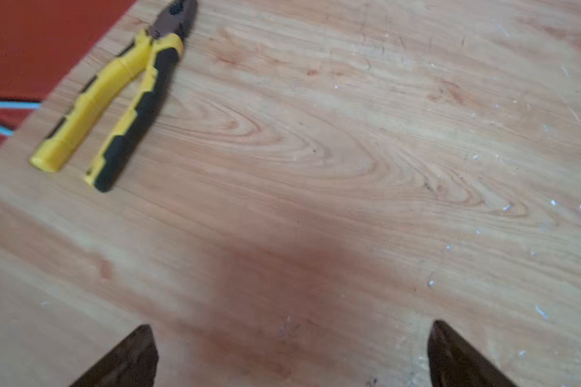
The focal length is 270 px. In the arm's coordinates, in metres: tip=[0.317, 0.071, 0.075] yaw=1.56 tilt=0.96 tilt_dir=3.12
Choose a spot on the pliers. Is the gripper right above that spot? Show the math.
Pliers: pixel (155, 50)
Spot straight below the gripper: (283, 338)
Error right in the image: about -0.095 m
Error up in the image: about 0.179 m
Image right, in the arm's axes = (cos(yaw), sin(yaw)) = (cos(1.56), sin(1.56)) = (0.011, 1.000)
Image up, in the arm's axes = (-sin(yaw), cos(yaw)) = (-1.000, 0.011)
Move = error right * image right + error up * image up = -0.095 * (0.011, 1.000) + 0.179 * (-1.000, 0.011) = (-0.180, -0.093) m
New position = tip + move = (0.317, 0.071) + (-0.180, -0.093) = (0.137, -0.022) m
Length of the move = sqrt((-0.180)^2 + (-0.093)^2) = 0.203 m
Lined up (within 0.02 m)? 0.203 >= 0.02, so no
